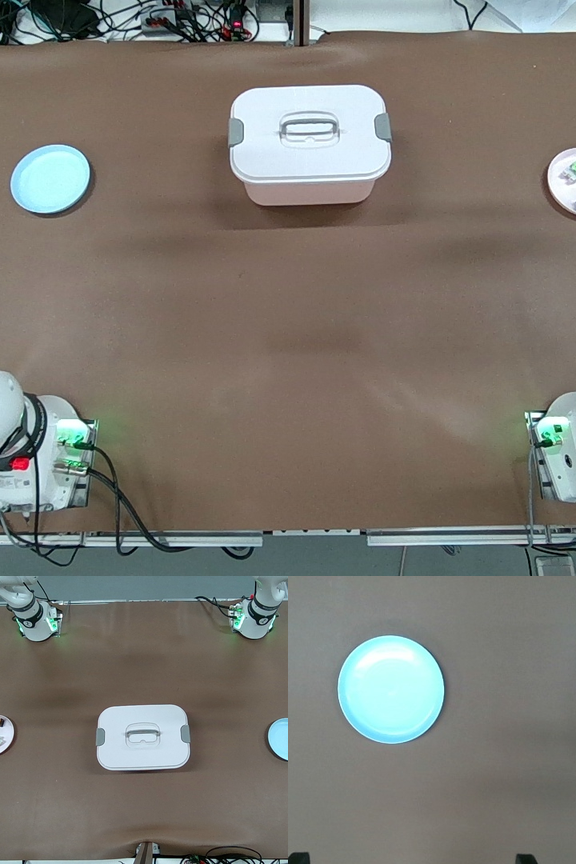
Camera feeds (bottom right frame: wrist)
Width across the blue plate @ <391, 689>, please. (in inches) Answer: Maybe 7.3 inches.
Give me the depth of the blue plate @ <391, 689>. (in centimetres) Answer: It's roughly 61.1 centimetres from the lens.
